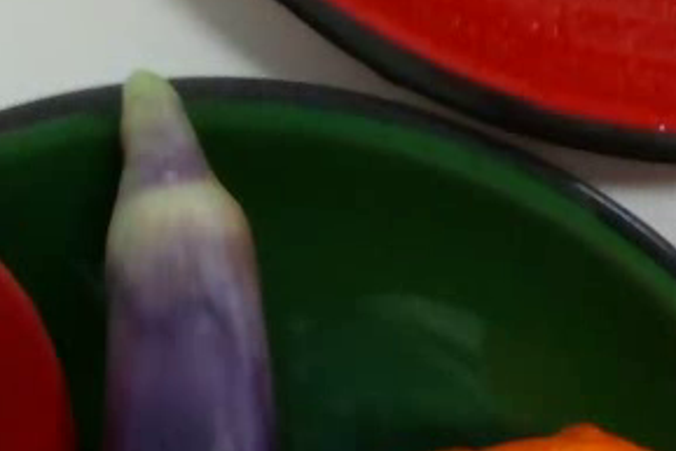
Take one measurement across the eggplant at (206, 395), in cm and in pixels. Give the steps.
Real span ≈ 2.4 cm
Edge pixels: (105, 388), (273, 400)
Span in pixels = √((273 - 105)² + (400 - 388)²) = 168 px
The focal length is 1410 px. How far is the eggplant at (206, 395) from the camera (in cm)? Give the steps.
Distance from the camera = focal length · real span / span in pixels = 1410 · 2.4 / 168 = 20.1 cm
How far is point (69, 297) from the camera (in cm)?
22.8
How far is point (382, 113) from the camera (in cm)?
22.1
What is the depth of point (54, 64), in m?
0.251
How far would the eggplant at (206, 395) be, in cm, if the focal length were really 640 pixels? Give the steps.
Distance from the camera = focal length · real span / span in pixels = 640 · 2.4 / 168 = 9.1 cm
